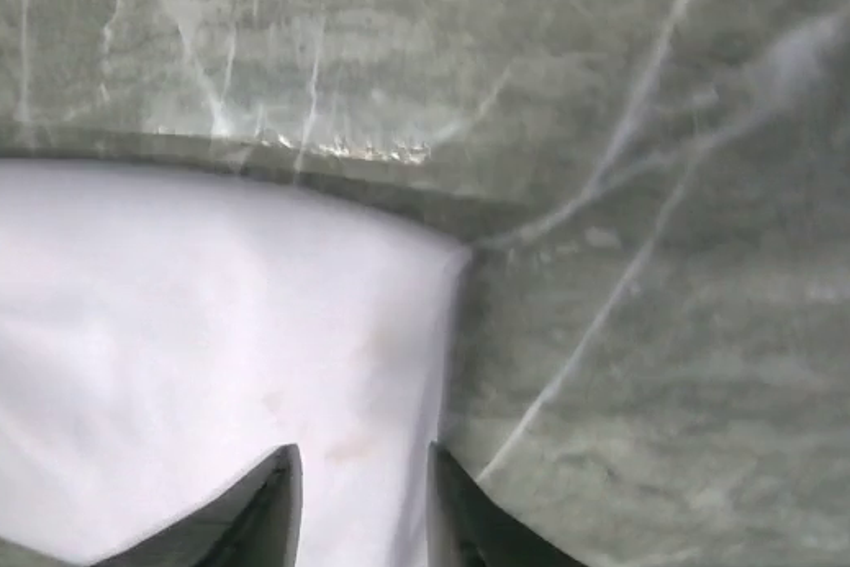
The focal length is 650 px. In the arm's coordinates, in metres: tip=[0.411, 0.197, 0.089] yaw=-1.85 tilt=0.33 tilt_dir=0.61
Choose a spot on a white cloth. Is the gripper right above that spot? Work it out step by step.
White cloth: pixel (85, 341)
Where the gripper would land: (413, 339)
Error right in the image: about -0.117 m
Error up in the image: about -0.020 m
Image right, in the arm's axes = (cos(yaw), sin(yaw)) = (cos(-1.85), sin(-1.85)) = (-0.276, -0.961)
Image up, in the arm's axes = (-sin(yaw), cos(yaw)) = (0.961, -0.276)
Move = error right * image right + error up * image up = -0.117 * (-0.276, -0.961) + (-0.020) * (0.961, -0.276) = (0.013, 0.118) m
Target = tip + move = (0.411, 0.197) + (0.013, 0.118) = (0.424, 0.315) m
Distance to move = sqrt(0.013^2 + 0.118^2) = 0.119 m
Lined up (within 0.02 m)? 0.119 >= 0.02, so no
